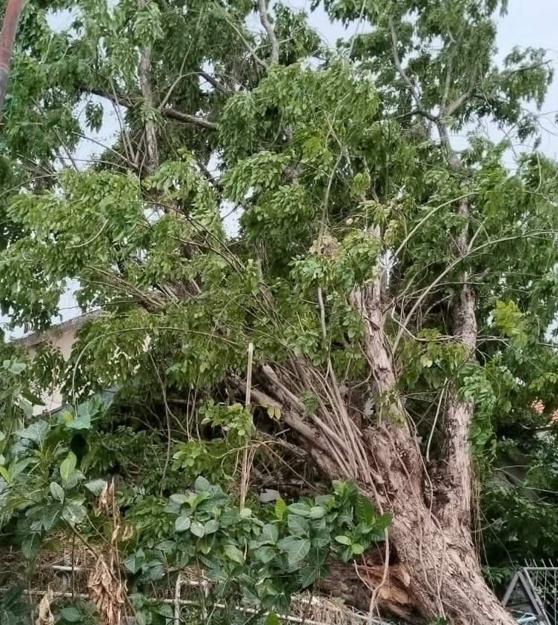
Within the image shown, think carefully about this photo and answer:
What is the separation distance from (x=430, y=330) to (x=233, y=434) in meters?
2.46

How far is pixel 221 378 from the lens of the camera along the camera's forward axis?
27.5 ft

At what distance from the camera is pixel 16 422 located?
7.55 m

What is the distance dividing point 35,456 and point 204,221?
3629mm

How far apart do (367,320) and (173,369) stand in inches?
82.4

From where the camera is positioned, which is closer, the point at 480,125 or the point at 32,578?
the point at 32,578

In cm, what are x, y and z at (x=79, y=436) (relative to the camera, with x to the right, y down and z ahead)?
(-120, 75, 544)

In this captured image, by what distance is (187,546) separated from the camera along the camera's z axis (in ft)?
18.1

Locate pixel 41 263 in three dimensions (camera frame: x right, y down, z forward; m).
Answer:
(-2.05, -0.42, 7.87)

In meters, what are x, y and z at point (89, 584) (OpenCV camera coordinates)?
(-1.13, 1.62, 5.32)

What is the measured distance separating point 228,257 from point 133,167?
2750mm

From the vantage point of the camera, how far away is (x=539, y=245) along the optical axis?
31.5 feet

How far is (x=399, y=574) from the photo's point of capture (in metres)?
8.17

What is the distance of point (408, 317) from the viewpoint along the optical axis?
9.47 m

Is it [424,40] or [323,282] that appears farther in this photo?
[424,40]

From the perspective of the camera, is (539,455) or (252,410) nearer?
(252,410)

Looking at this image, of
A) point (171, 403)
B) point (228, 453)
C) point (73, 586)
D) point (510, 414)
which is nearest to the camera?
point (73, 586)

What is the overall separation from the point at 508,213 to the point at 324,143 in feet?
6.96

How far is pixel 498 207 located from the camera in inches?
361

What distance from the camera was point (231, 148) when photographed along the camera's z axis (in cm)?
985

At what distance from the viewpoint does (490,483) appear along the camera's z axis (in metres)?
10.9

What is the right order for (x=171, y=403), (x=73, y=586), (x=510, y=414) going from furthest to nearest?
(x=510, y=414) → (x=171, y=403) → (x=73, y=586)

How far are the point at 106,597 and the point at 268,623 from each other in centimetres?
111
